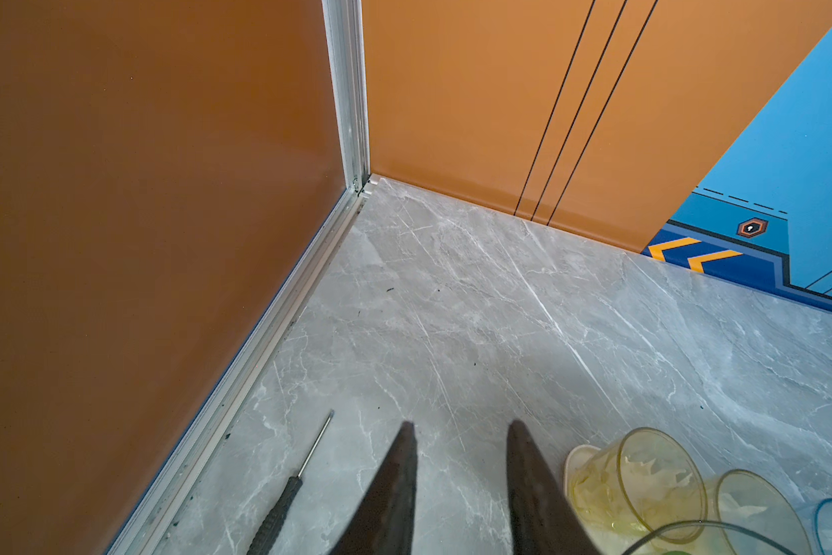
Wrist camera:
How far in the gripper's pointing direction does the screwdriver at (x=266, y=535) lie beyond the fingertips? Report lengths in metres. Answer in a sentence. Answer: Measured along the approach axis, the fingertips are short of the screwdriver at (x=266, y=535) by 0.120 metres.
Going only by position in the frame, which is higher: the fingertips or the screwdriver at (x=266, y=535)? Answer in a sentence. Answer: In the frame, the fingertips appear higher than the screwdriver at (x=266, y=535).
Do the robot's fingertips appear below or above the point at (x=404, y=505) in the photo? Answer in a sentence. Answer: The robot's fingertips appear above the point at (x=404, y=505) in the photo.
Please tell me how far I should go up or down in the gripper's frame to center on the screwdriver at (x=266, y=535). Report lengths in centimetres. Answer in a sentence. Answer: The gripper's vertical error to the screwdriver at (x=266, y=535), expressed in its own frame, is 29.9 centimetres down.
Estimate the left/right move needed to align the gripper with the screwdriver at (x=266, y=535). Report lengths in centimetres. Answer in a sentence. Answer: The arm's lateral step to align the jaws with the screwdriver at (x=266, y=535) is 19.2 centimetres to the left.
